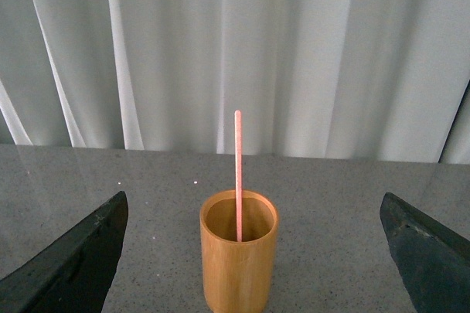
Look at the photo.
[request] How far ahead, along the approach direction, is the holder at 238,259 from the gripper fingers?
[reply] Approximately 117 millimetres.
